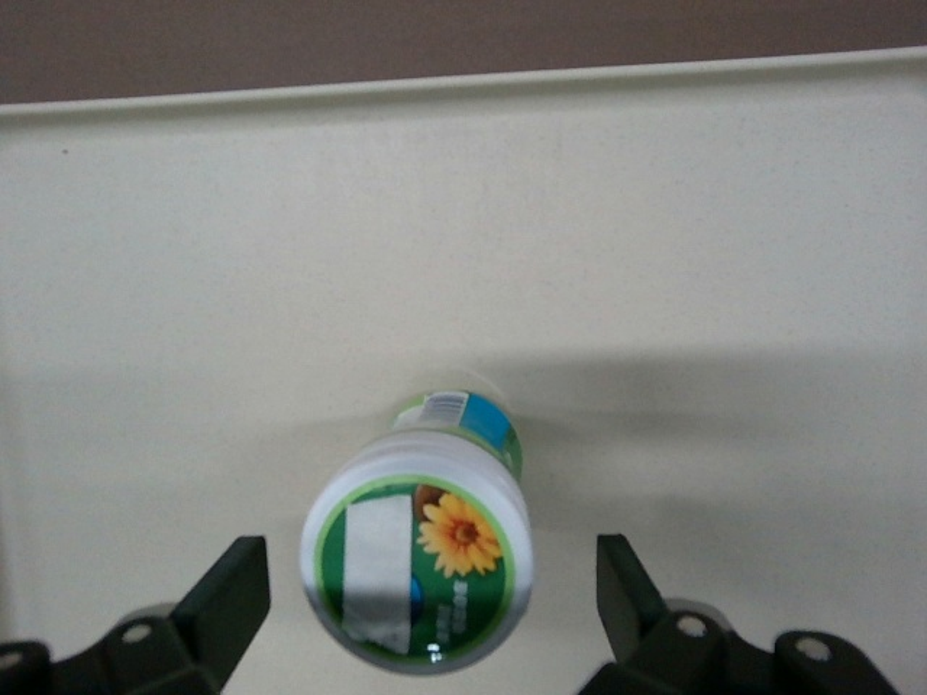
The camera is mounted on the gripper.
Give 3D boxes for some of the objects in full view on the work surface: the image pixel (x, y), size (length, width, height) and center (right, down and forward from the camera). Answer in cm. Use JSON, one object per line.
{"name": "white plastic jar", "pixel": [416, 556], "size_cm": [5.2, 5.2, 8.4], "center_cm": [-0.8, 4.4, 16.8]}

